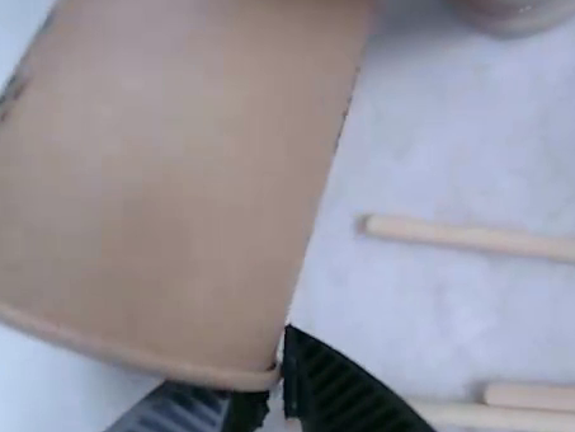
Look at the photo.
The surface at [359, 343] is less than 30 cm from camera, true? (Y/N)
Y.
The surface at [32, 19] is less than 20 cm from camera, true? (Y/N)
Y.
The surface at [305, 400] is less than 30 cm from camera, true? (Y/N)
Y.
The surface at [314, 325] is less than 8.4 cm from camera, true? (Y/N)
N.
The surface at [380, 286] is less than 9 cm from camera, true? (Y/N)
N.
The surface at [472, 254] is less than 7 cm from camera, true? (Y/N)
N.
